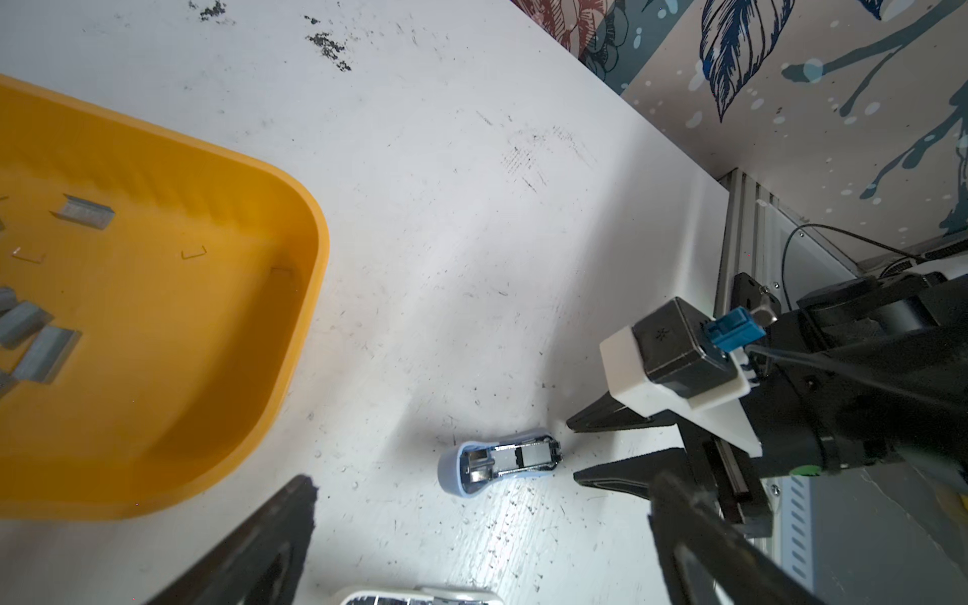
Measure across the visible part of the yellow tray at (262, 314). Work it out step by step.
Physical span ≈ 16.9 cm
Edge pixels: (164, 128), (164, 508)
Span in the image = 508 - 128 = 380 px
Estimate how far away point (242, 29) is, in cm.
29.6
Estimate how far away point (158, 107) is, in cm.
24.6
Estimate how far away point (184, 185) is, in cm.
20.4
